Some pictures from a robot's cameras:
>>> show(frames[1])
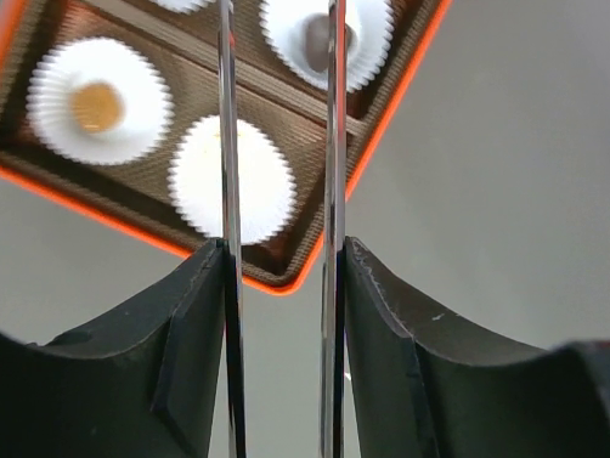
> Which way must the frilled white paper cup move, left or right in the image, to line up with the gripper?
right
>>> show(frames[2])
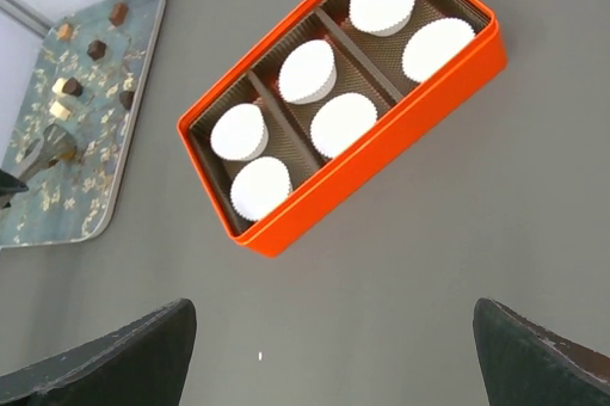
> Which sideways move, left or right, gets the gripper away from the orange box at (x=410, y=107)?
left
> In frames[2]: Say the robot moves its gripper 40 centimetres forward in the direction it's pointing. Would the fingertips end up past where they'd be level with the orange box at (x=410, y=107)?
yes
